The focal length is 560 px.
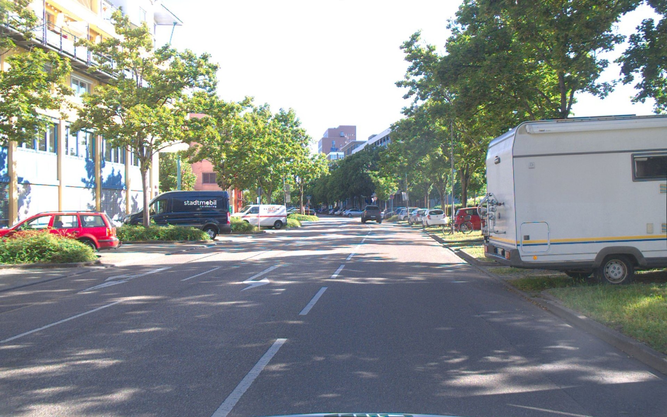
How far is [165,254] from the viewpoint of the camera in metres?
20.8

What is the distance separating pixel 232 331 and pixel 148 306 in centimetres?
290

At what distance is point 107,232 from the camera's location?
18.4 meters

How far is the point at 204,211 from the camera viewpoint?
28.8 meters

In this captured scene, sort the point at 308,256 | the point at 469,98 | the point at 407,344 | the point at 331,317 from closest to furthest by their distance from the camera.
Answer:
the point at 407,344 → the point at 331,317 → the point at 469,98 → the point at 308,256

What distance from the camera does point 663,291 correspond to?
9.04m

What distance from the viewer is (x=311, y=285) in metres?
11.3

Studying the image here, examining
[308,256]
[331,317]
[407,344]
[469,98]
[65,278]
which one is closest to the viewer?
[407,344]

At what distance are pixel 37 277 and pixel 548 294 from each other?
1192cm

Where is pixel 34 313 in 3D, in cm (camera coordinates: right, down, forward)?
(-503, 171, 927)

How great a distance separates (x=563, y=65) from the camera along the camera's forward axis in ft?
34.5

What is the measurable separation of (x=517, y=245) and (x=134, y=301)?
686 centimetres

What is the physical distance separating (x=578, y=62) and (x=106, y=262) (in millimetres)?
14412

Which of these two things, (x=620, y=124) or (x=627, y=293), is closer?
(x=627, y=293)

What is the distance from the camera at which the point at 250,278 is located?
13.0 m

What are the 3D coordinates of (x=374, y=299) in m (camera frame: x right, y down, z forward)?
(0.61, 1.54, 9.62)

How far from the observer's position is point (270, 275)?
13283 millimetres

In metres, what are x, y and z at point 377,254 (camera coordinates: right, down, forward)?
(1.31, 1.63, 19.36)

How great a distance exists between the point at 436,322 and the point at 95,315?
17.0 ft

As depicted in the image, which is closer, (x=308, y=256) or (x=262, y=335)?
(x=262, y=335)

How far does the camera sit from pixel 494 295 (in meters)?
10.2

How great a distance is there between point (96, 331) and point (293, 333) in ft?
8.77

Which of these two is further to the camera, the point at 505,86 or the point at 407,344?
the point at 505,86
